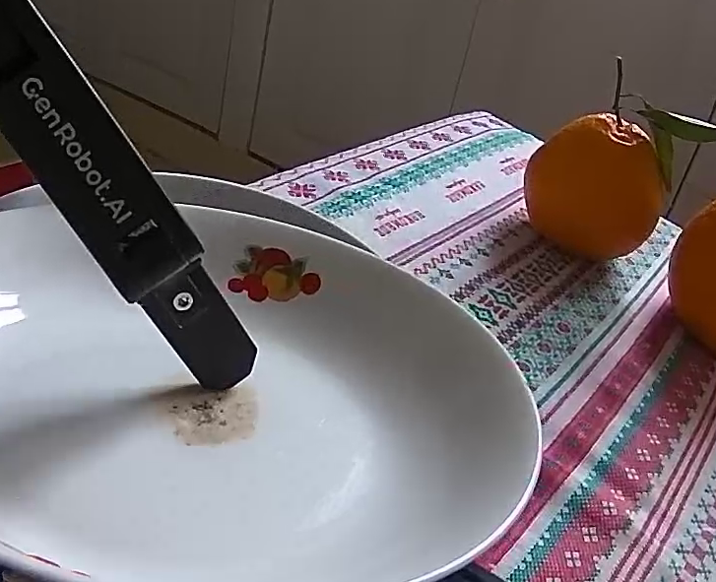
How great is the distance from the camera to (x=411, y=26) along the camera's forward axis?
1.114 m

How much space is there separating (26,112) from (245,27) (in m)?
1.253

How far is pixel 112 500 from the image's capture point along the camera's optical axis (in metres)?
0.138

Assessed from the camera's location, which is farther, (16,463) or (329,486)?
(329,486)

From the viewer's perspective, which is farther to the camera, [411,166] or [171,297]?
[411,166]

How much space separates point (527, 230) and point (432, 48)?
0.776 m

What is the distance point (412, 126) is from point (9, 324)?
1.071m

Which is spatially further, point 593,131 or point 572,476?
point 593,131

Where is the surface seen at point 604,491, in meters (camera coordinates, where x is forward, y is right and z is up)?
(0.267, 0.098, -0.074)

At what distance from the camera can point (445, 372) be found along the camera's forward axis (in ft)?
0.611

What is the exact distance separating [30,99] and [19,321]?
0.234 feet

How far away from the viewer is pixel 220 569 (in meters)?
0.133

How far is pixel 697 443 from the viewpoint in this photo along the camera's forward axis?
1.015 feet

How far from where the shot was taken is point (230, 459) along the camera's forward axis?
0.518 feet

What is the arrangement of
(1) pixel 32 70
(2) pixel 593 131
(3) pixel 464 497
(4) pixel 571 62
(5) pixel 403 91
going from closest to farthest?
(1) pixel 32 70, (3) pixel 464 497, (2) pixel 593 131, (4) pixel 571 62, (5) pixel 403 91

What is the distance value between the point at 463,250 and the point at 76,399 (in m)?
0.251

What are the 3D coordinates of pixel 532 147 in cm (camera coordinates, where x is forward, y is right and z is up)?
(52.1, 12.9, 10.5)

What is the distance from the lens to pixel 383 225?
37.5 cm

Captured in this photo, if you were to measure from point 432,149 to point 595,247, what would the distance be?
128 millimetres

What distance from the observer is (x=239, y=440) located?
0.163 metres

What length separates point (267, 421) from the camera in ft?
0.570

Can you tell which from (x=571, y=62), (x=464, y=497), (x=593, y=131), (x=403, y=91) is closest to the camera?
(x=464, y=497)

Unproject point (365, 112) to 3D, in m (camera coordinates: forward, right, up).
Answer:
(1.227, 0.020, 0.302)
